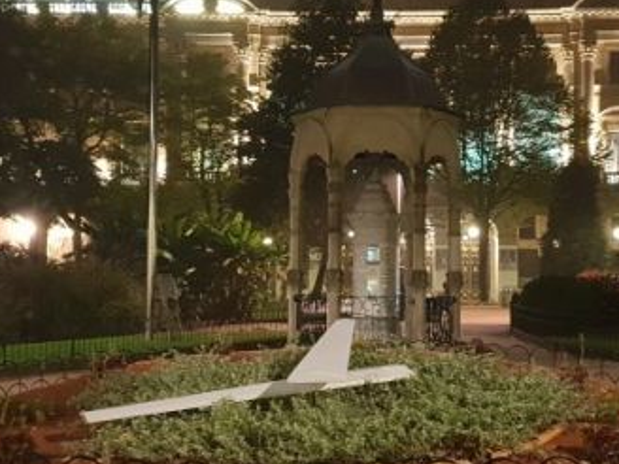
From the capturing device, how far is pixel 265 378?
1319 cm

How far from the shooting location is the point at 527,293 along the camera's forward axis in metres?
31.1

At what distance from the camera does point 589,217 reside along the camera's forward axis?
44.8m

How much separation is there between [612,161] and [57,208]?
104 ft

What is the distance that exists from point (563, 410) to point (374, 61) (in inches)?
430

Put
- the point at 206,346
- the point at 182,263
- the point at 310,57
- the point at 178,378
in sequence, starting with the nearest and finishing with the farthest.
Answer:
the point at 178,378 < the point at 206,346 < the point at 182,263 < the point at 310,57

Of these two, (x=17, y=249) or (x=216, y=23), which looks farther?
(x=216, y=23)

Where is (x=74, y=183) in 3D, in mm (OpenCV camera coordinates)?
(-7863, -1627, 35227)

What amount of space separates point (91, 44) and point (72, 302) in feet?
47.3

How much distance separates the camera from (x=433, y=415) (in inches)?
425

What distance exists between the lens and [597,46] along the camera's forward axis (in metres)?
55.4

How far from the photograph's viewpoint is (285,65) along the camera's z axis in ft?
128

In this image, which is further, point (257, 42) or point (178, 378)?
point (257, 42)

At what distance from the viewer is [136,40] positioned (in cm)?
3997

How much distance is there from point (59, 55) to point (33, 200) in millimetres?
6015

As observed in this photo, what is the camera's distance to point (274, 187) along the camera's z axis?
38.7 m

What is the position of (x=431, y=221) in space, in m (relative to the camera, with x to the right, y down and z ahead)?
(5.63, -0.48, 47.77)

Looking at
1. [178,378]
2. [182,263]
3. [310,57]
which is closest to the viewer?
[178,378]

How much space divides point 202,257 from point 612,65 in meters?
32.4

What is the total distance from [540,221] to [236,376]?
139ft

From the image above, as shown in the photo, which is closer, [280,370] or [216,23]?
[280,370]

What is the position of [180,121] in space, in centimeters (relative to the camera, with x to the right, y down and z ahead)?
(-510, -438, 4124)

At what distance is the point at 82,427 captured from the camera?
11600 mm
